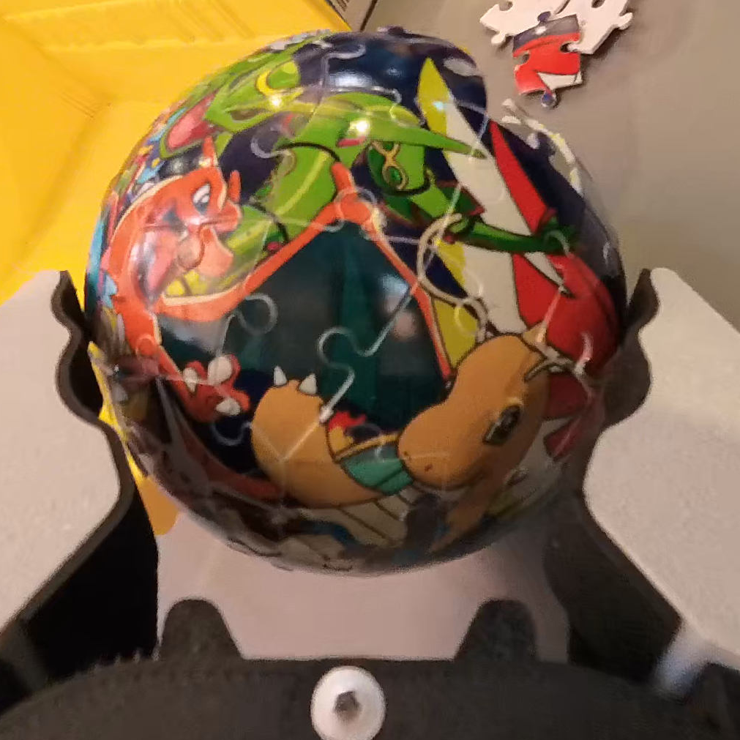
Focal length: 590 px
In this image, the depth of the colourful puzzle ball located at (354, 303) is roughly 90 mm.
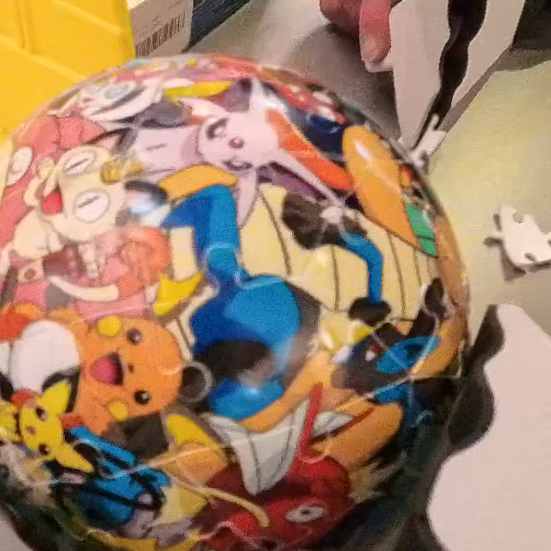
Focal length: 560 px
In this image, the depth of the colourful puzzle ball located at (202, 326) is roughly 83 mm.
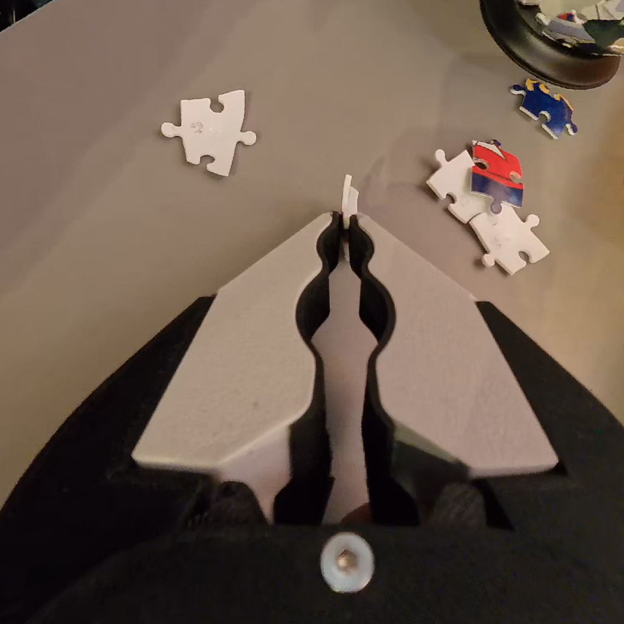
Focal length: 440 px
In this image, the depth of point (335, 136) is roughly 182 mm.
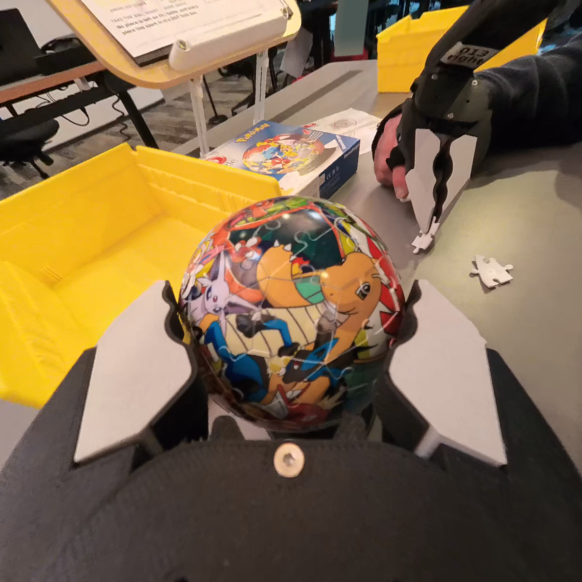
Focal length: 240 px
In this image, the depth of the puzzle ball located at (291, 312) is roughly 89 mm.
